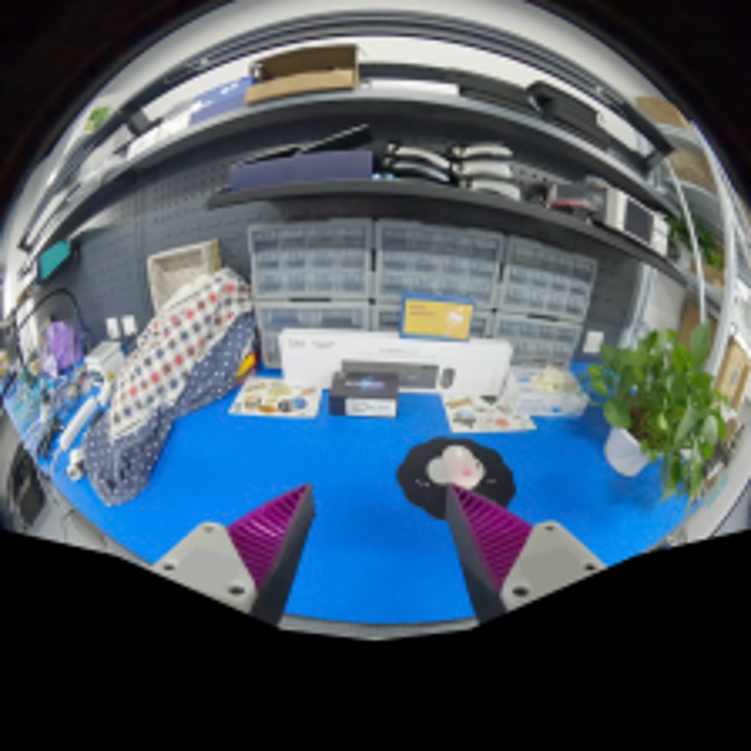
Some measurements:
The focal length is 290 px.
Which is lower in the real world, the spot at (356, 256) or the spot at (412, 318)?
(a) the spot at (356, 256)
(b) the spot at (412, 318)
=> (b) the spot at (412, 318)
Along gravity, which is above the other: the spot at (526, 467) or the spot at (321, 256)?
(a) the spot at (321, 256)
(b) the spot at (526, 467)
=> (a) the spot at (321, 256)
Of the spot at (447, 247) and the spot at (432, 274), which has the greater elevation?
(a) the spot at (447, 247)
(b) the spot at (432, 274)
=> (a) the spot at (447, 247)
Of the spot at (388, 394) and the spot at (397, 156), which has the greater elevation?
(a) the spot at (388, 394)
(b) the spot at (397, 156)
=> (b) the spot at (397, 156)
